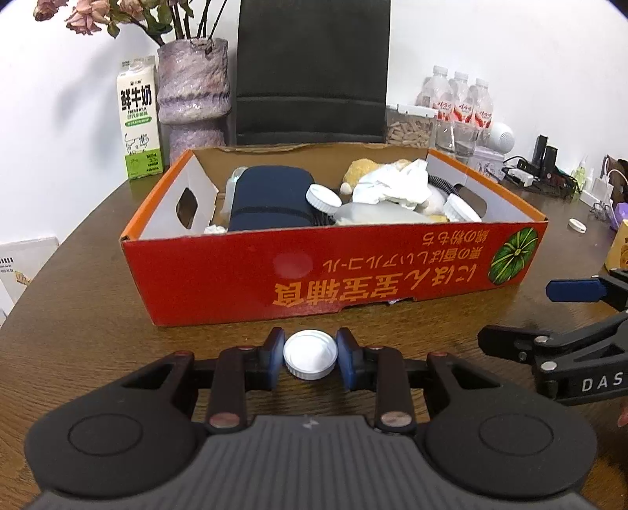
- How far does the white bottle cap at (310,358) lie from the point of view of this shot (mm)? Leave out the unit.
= 142
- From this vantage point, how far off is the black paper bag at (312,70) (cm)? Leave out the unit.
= 40.7
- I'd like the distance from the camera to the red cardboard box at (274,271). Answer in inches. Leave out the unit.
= 6.6
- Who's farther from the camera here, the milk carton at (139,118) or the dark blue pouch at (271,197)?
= milk carton
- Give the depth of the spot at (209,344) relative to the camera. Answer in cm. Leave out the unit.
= 17.5
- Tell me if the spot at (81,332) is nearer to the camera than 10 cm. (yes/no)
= No.
